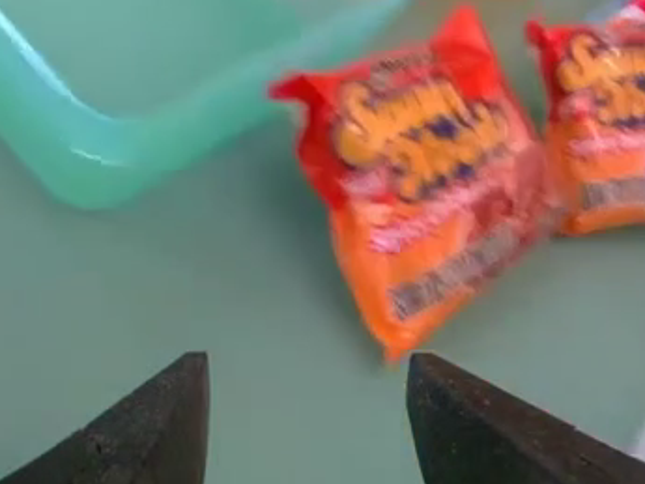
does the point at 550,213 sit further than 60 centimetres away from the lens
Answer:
no
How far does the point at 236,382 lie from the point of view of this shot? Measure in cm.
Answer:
Approximately 21.5 centimetres.
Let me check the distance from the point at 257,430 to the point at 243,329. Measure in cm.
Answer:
Approximately 3.8 centimetres.
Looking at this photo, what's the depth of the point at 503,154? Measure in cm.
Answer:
Close to 27.5 centimetres.
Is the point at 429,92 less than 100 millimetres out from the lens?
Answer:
no
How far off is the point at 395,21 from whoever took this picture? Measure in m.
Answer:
0.359 metres.
